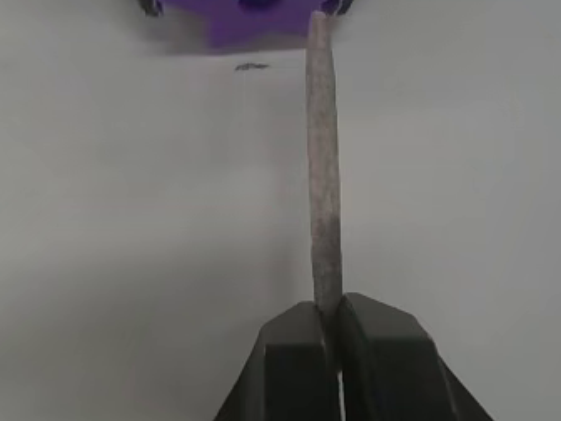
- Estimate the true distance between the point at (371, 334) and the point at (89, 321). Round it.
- 0.06 metres
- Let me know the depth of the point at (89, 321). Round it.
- 0.12 metres
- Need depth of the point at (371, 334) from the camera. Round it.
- 0.08 metres
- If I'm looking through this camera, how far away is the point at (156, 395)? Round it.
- 0.11 metres
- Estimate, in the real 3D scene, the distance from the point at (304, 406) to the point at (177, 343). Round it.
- 0.05 metres
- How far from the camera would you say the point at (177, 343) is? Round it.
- 0.11 metres
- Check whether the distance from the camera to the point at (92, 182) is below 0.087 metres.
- no
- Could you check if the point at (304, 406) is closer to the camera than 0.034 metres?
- no
